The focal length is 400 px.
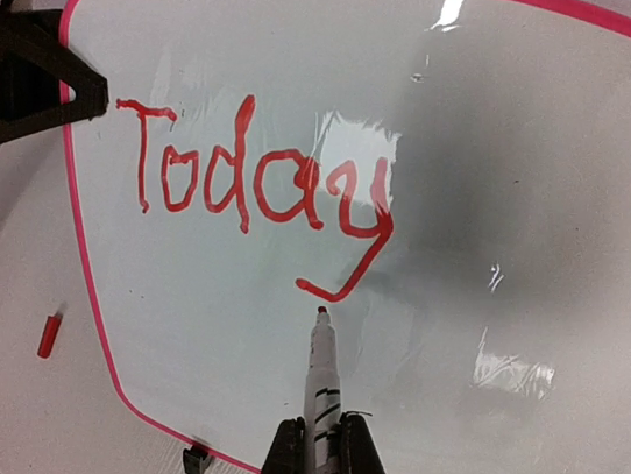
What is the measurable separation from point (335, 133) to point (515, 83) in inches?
2.38

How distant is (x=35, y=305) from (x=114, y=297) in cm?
21.5

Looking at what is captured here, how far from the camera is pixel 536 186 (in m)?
0.114

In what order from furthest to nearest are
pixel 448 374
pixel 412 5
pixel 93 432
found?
pixel 93 432 > pixel 448 374 > pixel 412 5

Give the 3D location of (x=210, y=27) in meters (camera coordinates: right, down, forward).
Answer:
(-0.038, -0.076, 0.128)

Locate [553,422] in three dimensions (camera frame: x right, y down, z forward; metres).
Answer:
(0.108, 0.085, 0.147)

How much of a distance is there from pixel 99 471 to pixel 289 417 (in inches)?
8.39

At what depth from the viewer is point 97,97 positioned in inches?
6.02

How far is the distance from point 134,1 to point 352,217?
0.125m

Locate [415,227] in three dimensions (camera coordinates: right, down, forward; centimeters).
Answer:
(3.4, -0.3, 13.4)

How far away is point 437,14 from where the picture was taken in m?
0.103

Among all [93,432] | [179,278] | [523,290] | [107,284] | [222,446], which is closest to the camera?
[523,290]

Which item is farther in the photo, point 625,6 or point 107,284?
point 625,6

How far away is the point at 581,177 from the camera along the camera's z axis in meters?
0.107

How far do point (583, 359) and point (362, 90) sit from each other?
134 mm

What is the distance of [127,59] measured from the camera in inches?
5.71

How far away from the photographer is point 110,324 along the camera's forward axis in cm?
22.2

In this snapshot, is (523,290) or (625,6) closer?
(523,290)

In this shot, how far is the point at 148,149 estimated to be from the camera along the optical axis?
159 millimetres

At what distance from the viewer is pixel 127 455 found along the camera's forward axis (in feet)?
0.891

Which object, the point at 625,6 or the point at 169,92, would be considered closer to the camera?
the point at 169,92

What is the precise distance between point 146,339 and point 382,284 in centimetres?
14.6

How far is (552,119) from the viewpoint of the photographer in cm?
10.4
